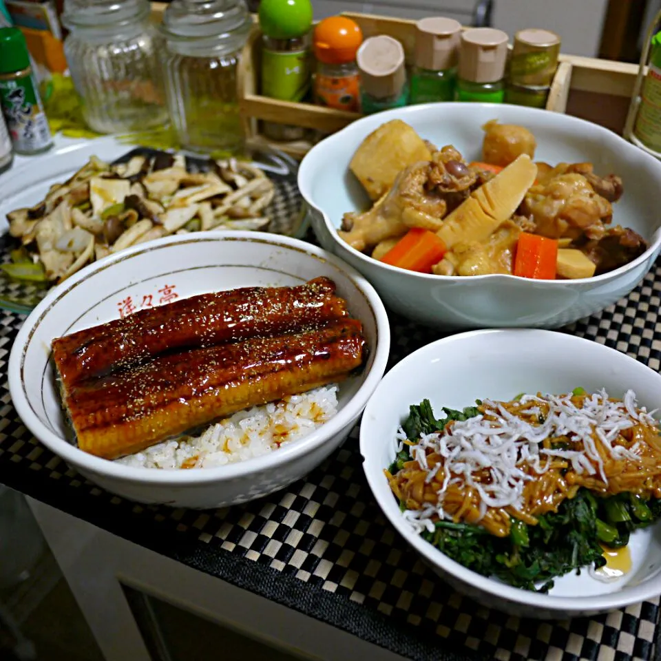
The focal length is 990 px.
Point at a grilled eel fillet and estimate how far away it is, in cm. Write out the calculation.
Location: (206, 386)
Edges: (72, 423), (363, 341)
Size in pixels = √((363 - 72)² + (423 - 341)²) = 302 px
True size ≈ 14.7 cm
Distance = focal length × true size / size in pixels = 990 × 14.7 / 302 = 48.2 cm
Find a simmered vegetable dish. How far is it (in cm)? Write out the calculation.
Location: (484, 208)
Edges: (352, 171), (645, 242)
Size in pixels = √((645 - 352)² + (242 - 171)²) = 301 px
True size ≈ 16.4 cm
Distance = focal length × true size / size in pixels = 990 × 16.4 / 301 = 53.9 cm
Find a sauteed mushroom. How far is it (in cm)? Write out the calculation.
Location: (137, 208)
Edges: (11, 233), (271, 182)
Size in pixels = √((271 - 11)² + (233 - 182)²) = 265 px
True size ≈ 16.6 cm
Distance = focal length × true size / size in pixels = 990 × 16.6 / 265 = 62.0 cm
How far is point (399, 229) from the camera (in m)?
0.548
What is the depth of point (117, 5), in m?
0.680
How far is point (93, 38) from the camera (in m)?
0.693
